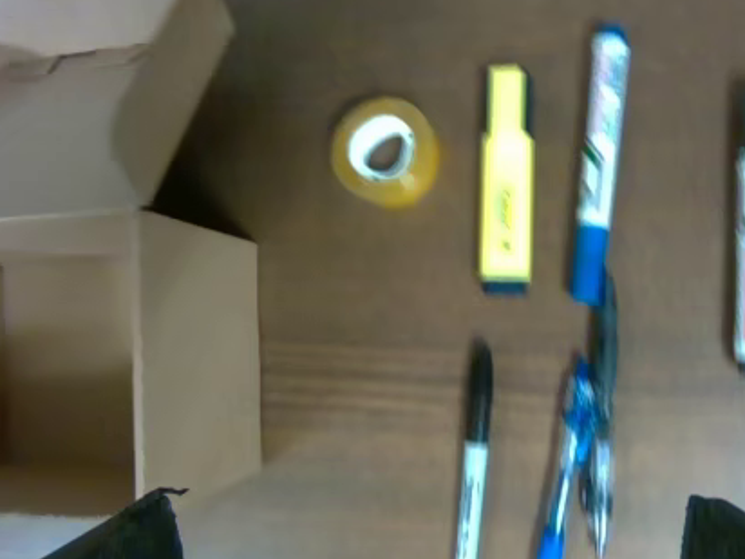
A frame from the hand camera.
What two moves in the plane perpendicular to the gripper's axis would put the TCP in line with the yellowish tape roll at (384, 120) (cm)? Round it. Left by 3cm, then up by 3cm.
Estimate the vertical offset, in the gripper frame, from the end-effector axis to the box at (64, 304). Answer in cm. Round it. Down by 8cm.
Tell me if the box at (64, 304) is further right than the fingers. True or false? False.
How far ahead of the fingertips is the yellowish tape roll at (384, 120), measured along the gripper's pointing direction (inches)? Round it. 10in.
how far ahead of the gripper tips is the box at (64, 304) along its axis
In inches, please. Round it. 11in.
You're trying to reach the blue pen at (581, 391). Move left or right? Right.
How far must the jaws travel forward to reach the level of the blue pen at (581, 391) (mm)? 185mm.
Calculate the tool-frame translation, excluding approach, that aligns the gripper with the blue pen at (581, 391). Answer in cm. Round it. Right by 7cm, then down by 9cm.
